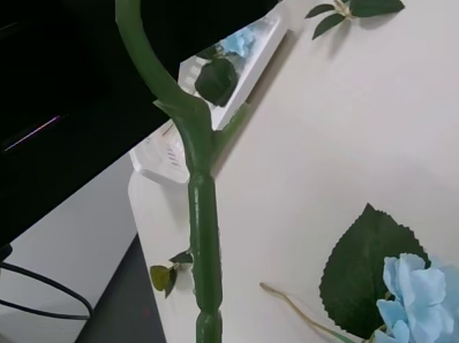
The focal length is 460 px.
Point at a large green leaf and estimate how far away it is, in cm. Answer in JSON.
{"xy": [351, 284], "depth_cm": 36.2}
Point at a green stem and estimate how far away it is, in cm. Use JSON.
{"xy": [266, 287], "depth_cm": 55.8}
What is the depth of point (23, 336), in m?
2.989
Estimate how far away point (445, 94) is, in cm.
44.3
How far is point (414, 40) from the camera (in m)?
0.508
